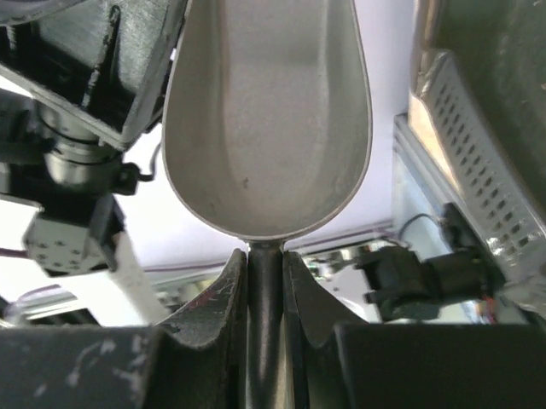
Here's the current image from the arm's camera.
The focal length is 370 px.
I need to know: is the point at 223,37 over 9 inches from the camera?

no

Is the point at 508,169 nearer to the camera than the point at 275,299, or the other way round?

the point at 275,299

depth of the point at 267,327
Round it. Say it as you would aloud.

five inches

